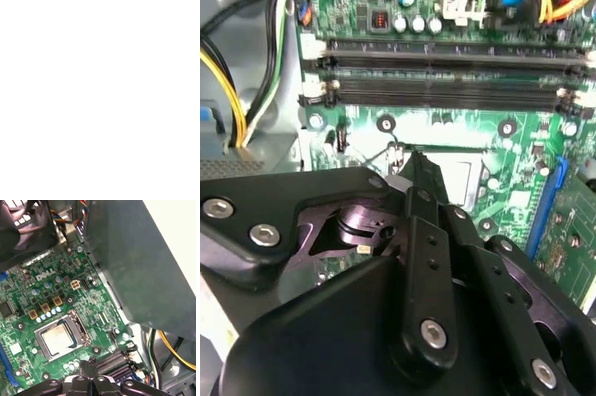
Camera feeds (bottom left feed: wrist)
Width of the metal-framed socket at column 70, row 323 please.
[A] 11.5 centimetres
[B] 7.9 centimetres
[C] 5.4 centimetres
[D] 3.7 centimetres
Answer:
C
